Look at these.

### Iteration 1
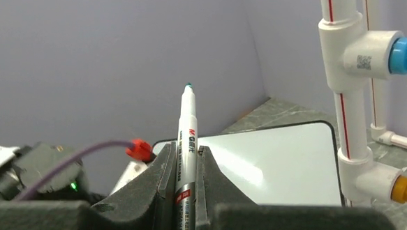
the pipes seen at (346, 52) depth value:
24.3 centimeters

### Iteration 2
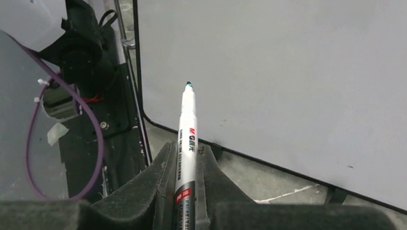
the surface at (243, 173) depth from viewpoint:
39.7 centimeters
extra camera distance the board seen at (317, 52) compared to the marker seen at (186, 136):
11.8 centimeters
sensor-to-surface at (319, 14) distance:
23.9 centimeters

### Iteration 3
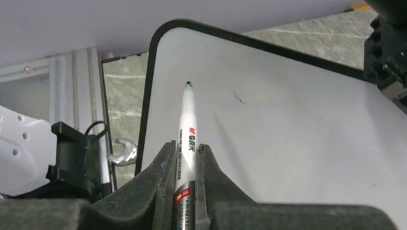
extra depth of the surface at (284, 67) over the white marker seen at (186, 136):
4.1 centimeters
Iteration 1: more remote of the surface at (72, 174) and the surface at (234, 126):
the surface at (234, 126)

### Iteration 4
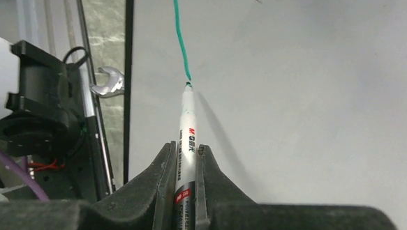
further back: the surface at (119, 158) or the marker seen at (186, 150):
the surface at (119, 158)
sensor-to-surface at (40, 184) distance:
35.0 centimeters

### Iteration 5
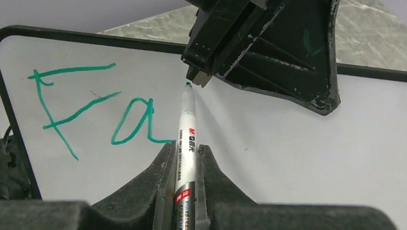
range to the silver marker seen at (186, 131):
14.6 centimeters
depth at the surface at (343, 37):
57.9 centimeters

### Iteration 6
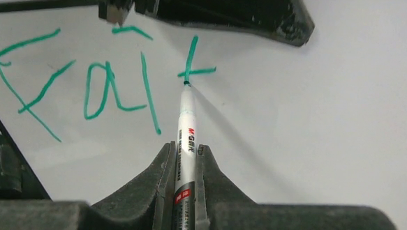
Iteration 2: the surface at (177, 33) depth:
29.5 centimeters
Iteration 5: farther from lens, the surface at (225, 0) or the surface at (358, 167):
the surface at (358, 167)
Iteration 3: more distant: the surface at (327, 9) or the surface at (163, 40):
the surface at (327, 9)
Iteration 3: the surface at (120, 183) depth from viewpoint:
43.8 centimeters
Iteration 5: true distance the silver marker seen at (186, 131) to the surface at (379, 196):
17.9 centimeters
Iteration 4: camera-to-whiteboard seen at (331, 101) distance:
17.0 centimeters
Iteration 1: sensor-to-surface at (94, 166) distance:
86.1 centimeters
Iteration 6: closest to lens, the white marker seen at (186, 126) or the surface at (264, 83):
the white marker seen at (186, 126)
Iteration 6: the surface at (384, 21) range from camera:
15.0 centimeters
